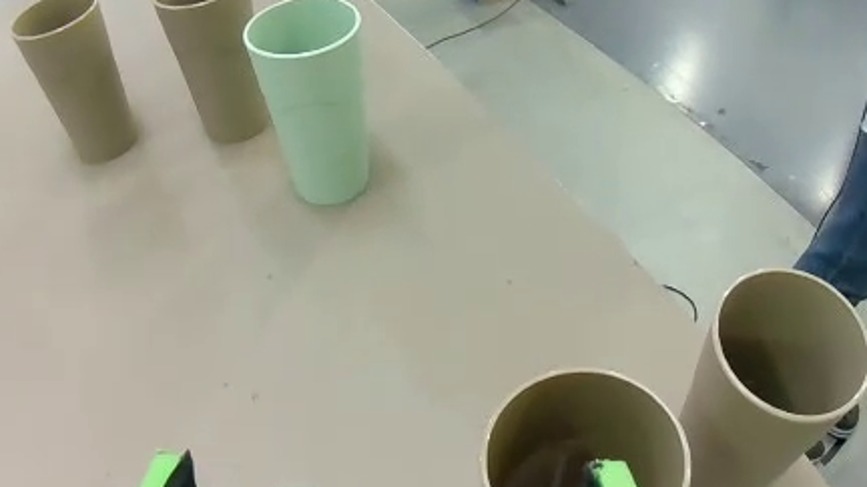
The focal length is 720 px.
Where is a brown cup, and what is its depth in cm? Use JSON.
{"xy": [201, 29], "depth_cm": 58.9}
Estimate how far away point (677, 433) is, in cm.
26.9
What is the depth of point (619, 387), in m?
0.294
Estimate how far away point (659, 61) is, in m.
2.163
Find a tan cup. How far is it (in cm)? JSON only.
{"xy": [785, 365], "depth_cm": 33.9}
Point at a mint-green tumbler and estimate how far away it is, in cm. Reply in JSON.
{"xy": [300, 29], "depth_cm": 56.1}
